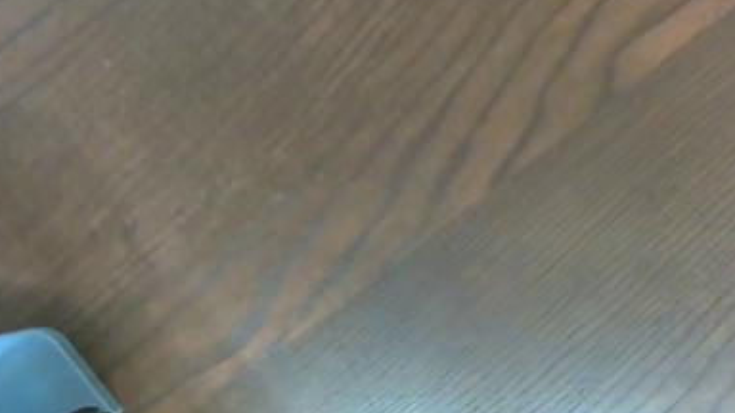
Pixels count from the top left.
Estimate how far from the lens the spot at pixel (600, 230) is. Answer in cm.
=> Roughly 31.5 cm.
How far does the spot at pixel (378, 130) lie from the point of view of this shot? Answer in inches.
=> About 12.8 in from the camera.
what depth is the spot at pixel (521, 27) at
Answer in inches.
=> Close to 12.5 in.
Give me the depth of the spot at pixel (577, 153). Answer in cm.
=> That's 31.5 cm.
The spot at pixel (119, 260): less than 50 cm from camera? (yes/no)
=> Yes.
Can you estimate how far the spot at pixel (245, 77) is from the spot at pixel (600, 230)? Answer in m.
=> My estimate is 0.201 m.
